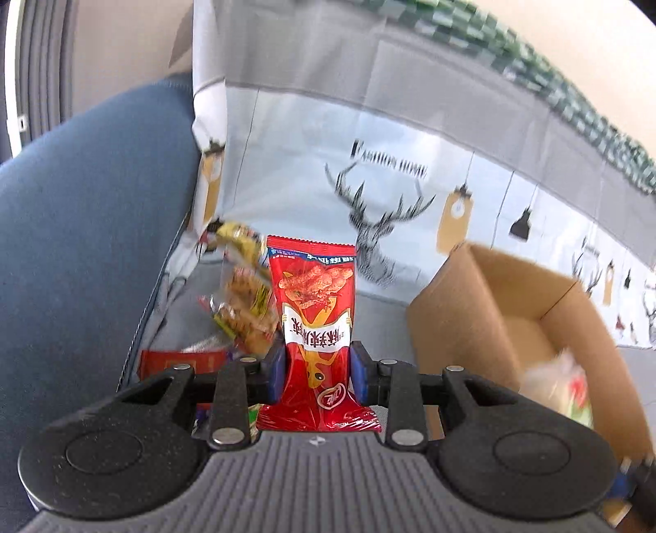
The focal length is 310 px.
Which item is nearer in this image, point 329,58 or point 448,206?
point 329,58

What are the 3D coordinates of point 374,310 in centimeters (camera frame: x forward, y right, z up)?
(38.9, 7.2, -4.7)

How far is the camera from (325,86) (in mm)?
393

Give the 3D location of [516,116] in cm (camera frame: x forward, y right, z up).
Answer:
(42.8, 37.2, 29.6)

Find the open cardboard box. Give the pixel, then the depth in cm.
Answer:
[472,295], 27.5 cm

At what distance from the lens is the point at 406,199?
47.5cm

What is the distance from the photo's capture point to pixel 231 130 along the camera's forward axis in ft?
1.34

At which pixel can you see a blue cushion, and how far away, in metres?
[82,230], 0.154 metres

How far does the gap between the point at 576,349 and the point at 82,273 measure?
0.60 meters

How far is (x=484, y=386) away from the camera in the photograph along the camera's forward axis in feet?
0.26

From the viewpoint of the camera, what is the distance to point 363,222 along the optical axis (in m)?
0.48

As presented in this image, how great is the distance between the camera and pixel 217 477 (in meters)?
0.05

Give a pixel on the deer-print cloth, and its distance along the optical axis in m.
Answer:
[369, 164], 0.453 m

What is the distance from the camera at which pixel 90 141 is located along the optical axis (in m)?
0.20

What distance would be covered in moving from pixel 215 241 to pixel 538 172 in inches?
24.40

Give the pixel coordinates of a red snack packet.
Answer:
(314, 312)

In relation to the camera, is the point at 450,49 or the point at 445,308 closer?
the point at 445,308

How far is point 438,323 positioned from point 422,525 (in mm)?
309

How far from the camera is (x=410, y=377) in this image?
90 mm

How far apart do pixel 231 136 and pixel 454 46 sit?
39.9 centimetres

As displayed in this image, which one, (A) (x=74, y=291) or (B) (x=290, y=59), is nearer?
(A) (x=74, y=291)
